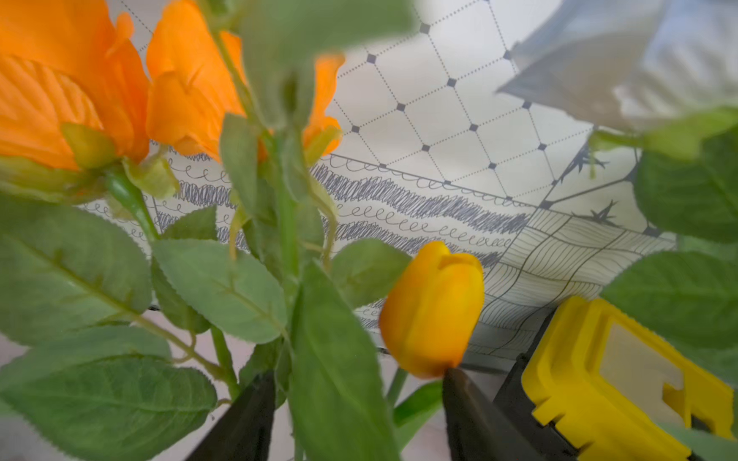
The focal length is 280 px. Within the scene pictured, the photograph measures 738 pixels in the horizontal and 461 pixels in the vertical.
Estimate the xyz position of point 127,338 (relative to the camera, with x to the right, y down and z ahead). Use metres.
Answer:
(-0.089, 0.037, 0.101)

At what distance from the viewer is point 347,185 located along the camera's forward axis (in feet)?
0.97

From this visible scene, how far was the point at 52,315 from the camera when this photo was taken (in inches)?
3.45

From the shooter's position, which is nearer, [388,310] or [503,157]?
[388,310]

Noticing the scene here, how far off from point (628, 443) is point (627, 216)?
202 mm

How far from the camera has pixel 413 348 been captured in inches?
3.78

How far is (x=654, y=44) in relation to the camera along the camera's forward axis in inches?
2.33

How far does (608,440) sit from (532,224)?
190 millimetres

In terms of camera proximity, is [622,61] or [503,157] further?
[503,157]

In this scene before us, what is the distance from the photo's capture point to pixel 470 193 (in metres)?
0.30

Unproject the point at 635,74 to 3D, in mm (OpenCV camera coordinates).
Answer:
(60, -33, 66)

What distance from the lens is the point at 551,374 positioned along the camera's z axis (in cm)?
29.2

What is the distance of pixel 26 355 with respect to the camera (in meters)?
0.08

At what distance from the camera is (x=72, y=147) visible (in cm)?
7.8

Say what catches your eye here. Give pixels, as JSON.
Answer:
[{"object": "tulip bud", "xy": [433, 310]}]

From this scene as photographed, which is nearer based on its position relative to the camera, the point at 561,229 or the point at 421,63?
the point at 421,63

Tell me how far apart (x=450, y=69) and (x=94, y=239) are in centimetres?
24.5
